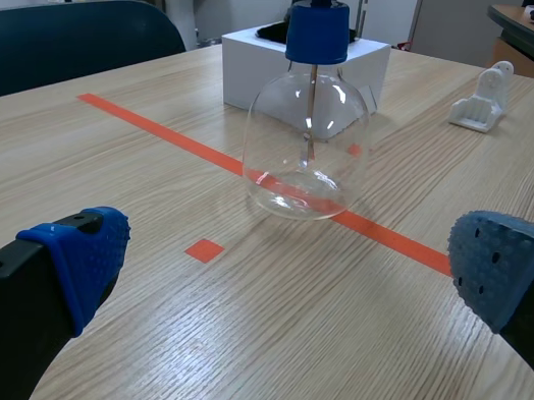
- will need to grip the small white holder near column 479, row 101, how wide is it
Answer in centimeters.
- 4.4 cm
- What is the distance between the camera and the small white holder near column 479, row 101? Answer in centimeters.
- 45.5 cm
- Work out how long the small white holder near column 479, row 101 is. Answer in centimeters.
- 8.1 cm
